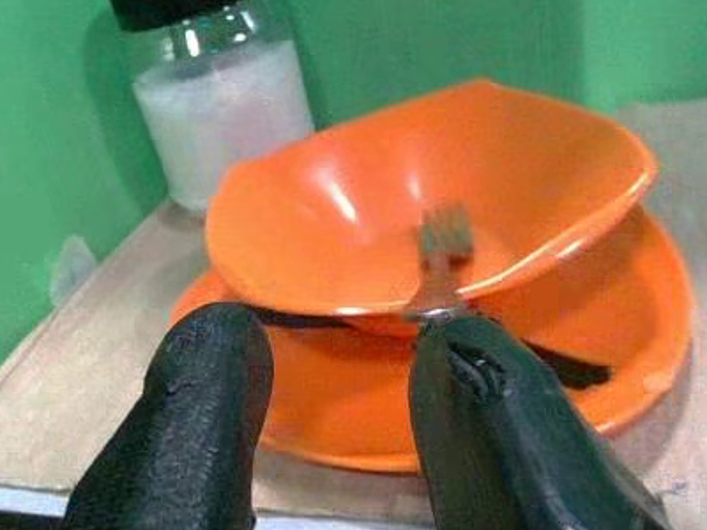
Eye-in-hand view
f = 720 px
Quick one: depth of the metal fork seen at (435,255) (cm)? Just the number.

33.9

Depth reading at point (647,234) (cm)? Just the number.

31.9

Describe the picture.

An orange bowl with a fork in it sits tilted on an orange plate, with a dark-lidded clear jar of whitish contents behind and a green wall in the background.

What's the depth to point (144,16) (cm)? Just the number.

38.8

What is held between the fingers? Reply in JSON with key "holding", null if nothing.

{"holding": null}

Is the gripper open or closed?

It is open.

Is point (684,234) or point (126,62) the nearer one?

point (684,234)

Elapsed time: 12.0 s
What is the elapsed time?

The elapsed time is 12.0 s.

